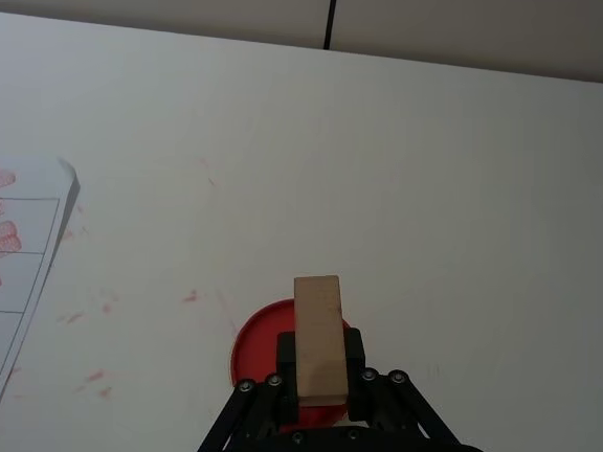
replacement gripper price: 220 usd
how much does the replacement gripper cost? 220 usd
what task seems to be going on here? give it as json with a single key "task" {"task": "stamping red marks onto paper with a held block"}
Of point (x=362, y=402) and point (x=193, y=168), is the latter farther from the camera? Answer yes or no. yes
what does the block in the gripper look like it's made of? wood, by the look of it
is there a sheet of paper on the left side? yes, there is
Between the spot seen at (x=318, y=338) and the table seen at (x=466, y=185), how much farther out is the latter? 13.3 cm.
